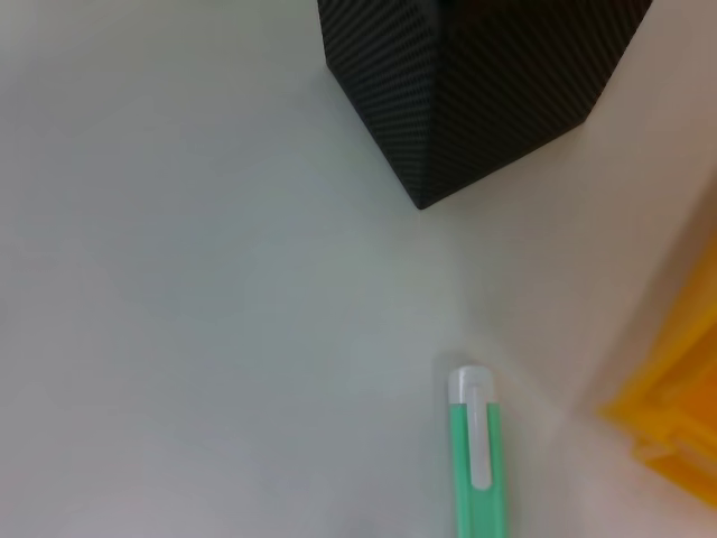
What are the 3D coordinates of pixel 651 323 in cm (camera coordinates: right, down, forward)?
(9.5, 1.8, 22.8)

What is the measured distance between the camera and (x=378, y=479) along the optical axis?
0.708 ft

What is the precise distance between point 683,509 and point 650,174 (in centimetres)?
11.3

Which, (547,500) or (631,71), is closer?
(547,500)

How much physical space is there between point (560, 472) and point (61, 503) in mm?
158

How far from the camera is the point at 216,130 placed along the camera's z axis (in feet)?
0.831

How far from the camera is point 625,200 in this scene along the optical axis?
24.1cm

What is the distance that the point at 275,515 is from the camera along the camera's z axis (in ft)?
0.701

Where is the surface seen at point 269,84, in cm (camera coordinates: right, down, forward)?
(-3.7, -7.1, 25.8)

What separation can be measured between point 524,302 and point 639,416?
0.074 metres

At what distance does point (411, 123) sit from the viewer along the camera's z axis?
19.9 centimetres

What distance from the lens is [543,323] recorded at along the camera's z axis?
0.229 metres

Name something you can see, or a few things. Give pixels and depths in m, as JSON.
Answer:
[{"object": "pen holder", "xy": [482, 79], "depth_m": 0.177}, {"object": "trash can", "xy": [672, 426], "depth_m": 0.161}]

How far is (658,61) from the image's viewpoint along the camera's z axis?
10.09 inches

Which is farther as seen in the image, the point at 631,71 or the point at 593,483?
the point at 631,71

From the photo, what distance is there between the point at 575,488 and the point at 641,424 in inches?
2.35

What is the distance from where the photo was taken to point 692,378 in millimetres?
154

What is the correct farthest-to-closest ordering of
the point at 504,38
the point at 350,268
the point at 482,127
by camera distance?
the point at 350,268 > the point at 482,127 > the point at 504,38
